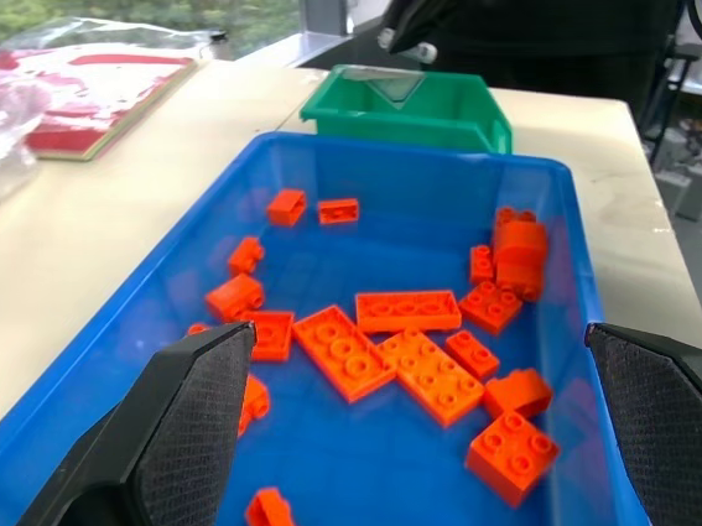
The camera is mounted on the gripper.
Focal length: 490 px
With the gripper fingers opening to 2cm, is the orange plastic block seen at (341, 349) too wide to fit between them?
yes

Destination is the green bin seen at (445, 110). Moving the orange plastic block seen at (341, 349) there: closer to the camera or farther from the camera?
farther

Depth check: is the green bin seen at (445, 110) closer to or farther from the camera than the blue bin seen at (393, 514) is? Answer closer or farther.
farther

